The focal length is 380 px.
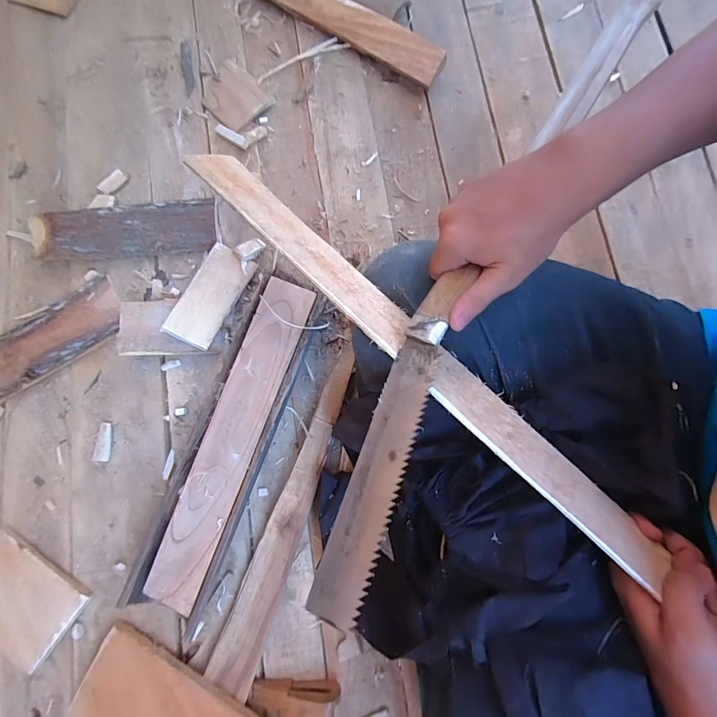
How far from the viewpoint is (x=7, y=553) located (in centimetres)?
45.1

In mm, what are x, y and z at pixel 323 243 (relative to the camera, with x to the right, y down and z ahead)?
(-31, -103, 337)

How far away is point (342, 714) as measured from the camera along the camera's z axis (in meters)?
0.43

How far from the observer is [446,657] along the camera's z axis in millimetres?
292

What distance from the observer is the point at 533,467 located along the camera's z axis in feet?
0.90

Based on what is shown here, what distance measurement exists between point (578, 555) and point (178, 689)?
436mm

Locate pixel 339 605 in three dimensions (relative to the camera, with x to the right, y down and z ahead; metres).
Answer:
(-0.010, 0.139, 0.213)

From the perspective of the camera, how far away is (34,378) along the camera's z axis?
1.644 feet

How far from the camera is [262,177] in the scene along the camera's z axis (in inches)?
22.43

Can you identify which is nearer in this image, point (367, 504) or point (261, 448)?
point (367, 504)

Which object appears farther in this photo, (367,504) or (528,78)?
(528,78)

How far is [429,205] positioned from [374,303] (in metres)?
0.30

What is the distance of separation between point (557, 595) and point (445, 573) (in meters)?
0.08

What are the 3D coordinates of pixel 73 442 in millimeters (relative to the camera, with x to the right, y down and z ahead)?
(-375, 110, 496)

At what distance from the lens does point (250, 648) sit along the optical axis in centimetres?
43.1

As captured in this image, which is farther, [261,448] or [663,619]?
[261,448]

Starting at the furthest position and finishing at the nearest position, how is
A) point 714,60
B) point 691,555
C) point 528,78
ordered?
point 528,78 > point 691,555 > point 714,60

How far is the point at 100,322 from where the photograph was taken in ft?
1.65

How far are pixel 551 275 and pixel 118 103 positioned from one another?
0.69m

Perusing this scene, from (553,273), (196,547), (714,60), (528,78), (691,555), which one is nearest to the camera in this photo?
(714,60)

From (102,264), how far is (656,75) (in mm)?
631

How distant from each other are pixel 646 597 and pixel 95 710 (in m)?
0.54

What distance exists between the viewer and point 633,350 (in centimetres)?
31.5
